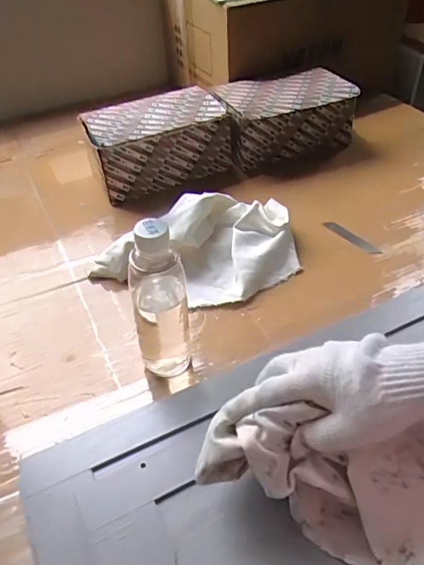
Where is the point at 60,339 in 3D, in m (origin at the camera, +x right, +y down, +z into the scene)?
(-0.190, 0.072, 0.611)

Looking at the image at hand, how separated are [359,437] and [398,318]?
0.273 metres

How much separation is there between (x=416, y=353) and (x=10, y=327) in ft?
1.628

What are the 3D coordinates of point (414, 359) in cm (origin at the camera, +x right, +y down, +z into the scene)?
(14.2, 5.4, 34.0)

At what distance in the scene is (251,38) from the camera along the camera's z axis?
1.046 m

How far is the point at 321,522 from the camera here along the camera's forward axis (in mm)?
397

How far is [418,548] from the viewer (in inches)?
14.19

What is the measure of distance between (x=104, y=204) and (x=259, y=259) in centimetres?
33.0

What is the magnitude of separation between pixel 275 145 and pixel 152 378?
21.00 inches

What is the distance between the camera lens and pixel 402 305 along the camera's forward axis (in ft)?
1.945

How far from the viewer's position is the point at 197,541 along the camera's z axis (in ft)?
1.324

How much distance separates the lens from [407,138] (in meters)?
0.987

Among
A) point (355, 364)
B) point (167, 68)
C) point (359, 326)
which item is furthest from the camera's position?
point (167, 68)

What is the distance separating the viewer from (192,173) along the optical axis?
88.6 cm

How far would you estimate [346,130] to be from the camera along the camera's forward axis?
950 millimetres

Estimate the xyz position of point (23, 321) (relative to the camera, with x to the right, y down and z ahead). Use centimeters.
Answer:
(-24.8, 5.2, 63.7)

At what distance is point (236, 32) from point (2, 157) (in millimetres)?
559

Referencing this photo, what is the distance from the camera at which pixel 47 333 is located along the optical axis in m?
0.620

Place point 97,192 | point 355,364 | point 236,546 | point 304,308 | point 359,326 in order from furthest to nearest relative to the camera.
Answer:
point 97,192 → point 304,308 → point 359,326 → point 236,546 → point 355,364

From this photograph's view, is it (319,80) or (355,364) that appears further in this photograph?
(319,80)

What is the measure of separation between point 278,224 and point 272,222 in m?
0.011

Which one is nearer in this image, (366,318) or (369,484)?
(369,484)

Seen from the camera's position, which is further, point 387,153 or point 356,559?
point 387,153
